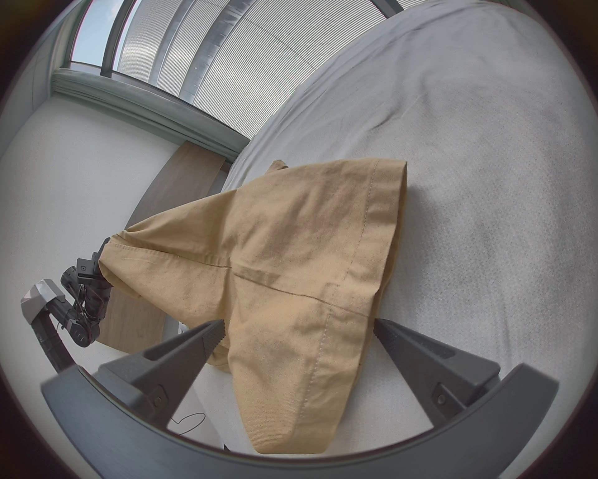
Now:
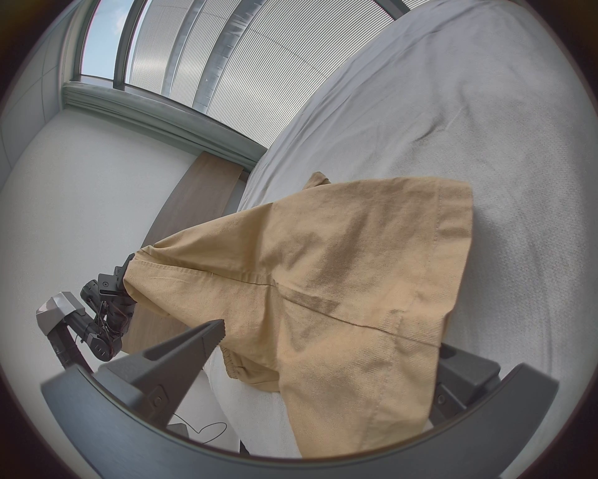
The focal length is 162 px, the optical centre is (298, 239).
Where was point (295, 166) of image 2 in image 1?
[270, 157]
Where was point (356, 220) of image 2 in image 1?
[297, 200]
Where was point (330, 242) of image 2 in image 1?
[274, 220]
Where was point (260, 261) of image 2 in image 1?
[222, 244]
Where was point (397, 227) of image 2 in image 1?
[332, 205]
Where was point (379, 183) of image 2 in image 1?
[322, 166]
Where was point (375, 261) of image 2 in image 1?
[310, 237]
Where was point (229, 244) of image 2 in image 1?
[194, 228]
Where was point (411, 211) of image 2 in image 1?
[346, 189]
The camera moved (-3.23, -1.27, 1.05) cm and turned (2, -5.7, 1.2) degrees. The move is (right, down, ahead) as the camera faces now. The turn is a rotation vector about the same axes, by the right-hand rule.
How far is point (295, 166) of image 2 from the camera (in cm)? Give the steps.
Match in image 1: (270, 157)
Lens distortion: too large to triangulate
Depth by eye ≈ 41.7 cm
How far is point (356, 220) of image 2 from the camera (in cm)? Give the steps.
Match in image 1: (297, 200)
Lens distortion: small
Corrected for the turn = (297, 200) rotated by (-2, 5.7, -1.2) degrees = (312, 206)
Disparity in x = 312 - 356 = -44 px
Pixels from centre = 312 - 298 = 14 px
Depth = (focal length × move right - pixels from centre × move ahead) / disparity = (162 × (-3.23) - 14 × 1.05) / (-44) = (-523.26 - 14.7) / (-44) = -537.96 / (-44) = 12.2 cm
